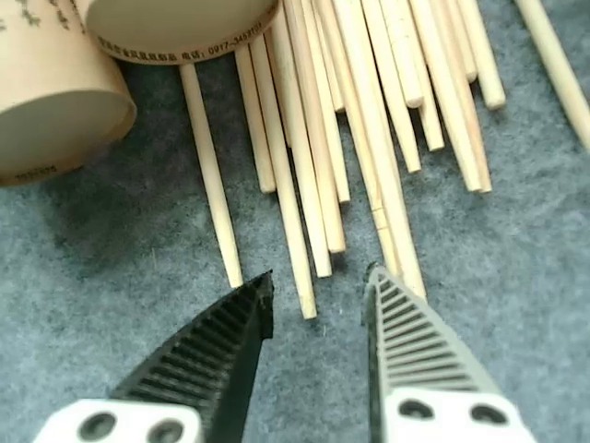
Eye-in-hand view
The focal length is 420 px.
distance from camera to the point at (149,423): 7.1 cm
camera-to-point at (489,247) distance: 12.8 cm
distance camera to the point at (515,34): 13.0 cm
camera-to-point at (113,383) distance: 14.0 cm
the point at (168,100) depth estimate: 14.5 cm
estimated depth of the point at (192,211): 14.0 cm
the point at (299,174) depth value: 12.8 cm
